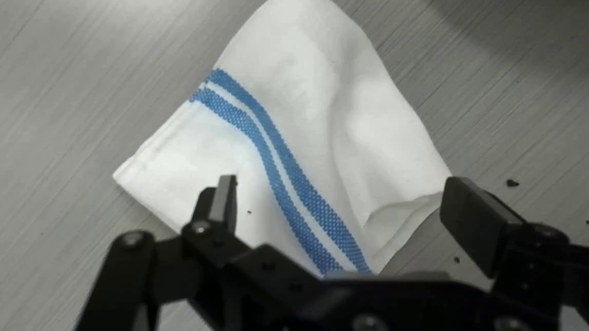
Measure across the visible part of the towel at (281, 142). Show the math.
True size ≈ 15.9 cm
Opposite edges: (207, 77), (401, 246)
Apparent size = √((401 − 207)² + (246 − 77)²) = 257 px
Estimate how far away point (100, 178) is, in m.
0.238
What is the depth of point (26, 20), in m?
0.219
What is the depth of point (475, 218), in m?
0.138
